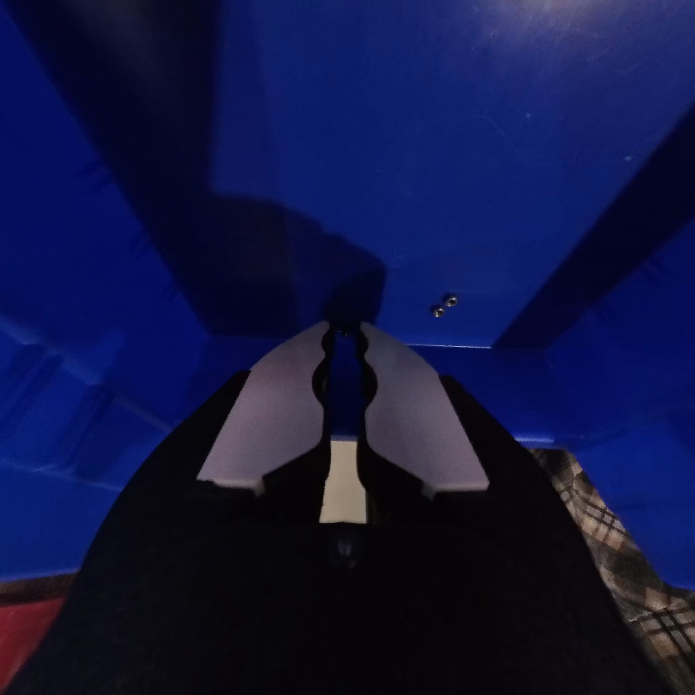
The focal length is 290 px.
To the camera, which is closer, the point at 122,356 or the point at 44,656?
the point at 44,656

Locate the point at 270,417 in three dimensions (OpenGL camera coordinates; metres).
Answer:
(-0.021, -0.019, -0.078)

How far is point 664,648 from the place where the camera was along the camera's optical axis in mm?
279

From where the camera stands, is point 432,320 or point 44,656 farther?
point 432,320

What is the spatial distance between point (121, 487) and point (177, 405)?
37 millimetres

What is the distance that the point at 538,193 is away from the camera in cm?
9.0

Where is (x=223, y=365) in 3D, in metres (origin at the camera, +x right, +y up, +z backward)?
(-0.064, -0.009, -0.150)

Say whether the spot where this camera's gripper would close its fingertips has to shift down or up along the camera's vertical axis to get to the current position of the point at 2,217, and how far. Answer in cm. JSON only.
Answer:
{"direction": "up", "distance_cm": 1.9}

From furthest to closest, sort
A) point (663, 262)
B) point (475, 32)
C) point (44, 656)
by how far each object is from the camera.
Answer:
point (663, 262) → point (475, 32) → point (44, 656)

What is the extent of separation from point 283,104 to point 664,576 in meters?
0.20

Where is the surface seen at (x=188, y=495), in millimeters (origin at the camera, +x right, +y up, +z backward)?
(-33, -31, -60)

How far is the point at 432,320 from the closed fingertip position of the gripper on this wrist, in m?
0.04

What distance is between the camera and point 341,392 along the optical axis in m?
0.14

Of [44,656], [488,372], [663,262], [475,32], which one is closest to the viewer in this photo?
[44,656]

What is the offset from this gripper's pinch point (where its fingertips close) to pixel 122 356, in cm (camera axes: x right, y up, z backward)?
(-7.9, -1.3, 4.0)

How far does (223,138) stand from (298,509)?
0.11 meters

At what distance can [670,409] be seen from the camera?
0.337 feet

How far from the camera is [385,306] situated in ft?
0.44

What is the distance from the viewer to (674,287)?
0.328 ft

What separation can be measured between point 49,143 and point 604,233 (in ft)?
0.54

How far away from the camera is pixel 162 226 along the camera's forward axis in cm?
10.3

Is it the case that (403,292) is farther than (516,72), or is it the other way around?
(403,292)

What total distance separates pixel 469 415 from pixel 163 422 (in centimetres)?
12.6

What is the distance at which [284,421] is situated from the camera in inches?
3.05

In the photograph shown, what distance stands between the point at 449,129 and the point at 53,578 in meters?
0.44

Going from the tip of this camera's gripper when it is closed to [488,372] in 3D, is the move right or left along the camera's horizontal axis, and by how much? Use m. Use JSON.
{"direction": "right", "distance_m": 0.075}

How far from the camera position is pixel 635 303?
0.370 ft
